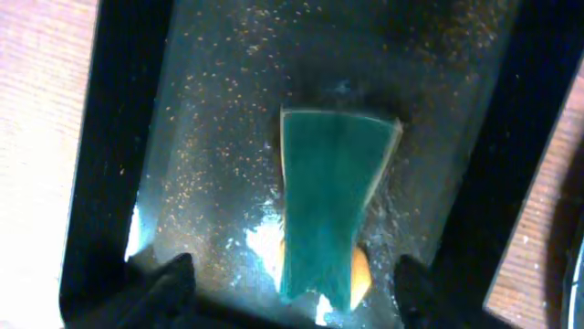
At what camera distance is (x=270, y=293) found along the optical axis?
174 mm

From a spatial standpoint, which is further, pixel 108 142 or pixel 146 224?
pixel 146 224

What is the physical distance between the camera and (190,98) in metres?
0.164

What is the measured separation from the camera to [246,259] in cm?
17.3

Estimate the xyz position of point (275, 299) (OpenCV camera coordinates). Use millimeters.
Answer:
(-11, 79, 174)

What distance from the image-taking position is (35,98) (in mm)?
179

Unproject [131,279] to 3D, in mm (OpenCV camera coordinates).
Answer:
(-101, 71, 183)

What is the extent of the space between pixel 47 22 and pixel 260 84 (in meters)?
0.134

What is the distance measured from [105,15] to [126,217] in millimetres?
108

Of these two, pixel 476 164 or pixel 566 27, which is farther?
pixel 476 164

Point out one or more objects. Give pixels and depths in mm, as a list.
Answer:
- sponge (333, 191): 129 mm

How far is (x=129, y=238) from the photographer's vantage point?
180 mm

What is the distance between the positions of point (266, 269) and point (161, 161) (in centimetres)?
8.7

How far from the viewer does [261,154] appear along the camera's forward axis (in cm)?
16.4

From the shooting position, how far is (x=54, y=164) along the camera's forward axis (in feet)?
0.601

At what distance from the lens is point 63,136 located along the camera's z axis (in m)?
0.180

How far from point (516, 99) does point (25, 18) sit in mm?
268

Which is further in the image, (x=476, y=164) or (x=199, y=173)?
(x=199, y=173)
